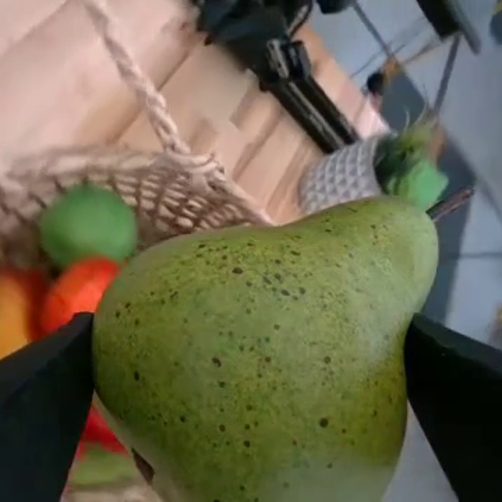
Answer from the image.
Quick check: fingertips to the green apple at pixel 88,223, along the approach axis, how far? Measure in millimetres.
265 millimetres

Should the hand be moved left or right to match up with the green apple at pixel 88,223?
Left

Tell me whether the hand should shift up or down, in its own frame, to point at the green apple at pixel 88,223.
Down

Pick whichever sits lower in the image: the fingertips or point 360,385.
Point 360,385

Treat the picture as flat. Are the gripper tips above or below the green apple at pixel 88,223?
Below

